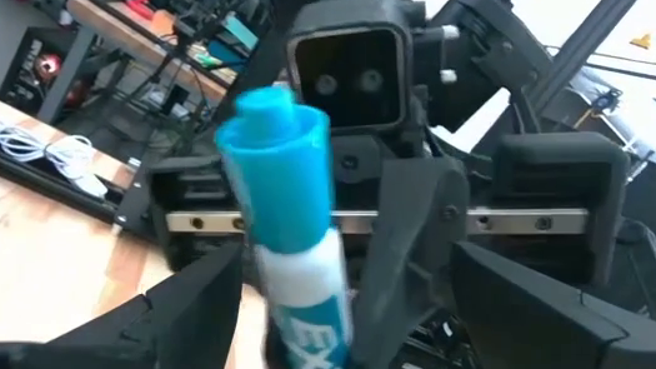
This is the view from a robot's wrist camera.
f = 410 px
Question: I'm trying to tell which is farther from the camera, the surface at [565, 190] or the surface at [101, 114].
Answer: I'd go with the surface at [101, 114].

Question: I'm trying to tell which is farther from the camera, the surface at [357, 140] or the surface at [546, 299].
Answer: I'd go with the surface at [357, 140].

Question: I'm trying to tell which is farther from the camera, the surface at [274, 213] or the surface at [404, 23].
Answer: I'd go with the surface at [404, 23].

Question: What's the camera depth reading for the surface at [411, 320]?
Answer: That's 13.0 cm.

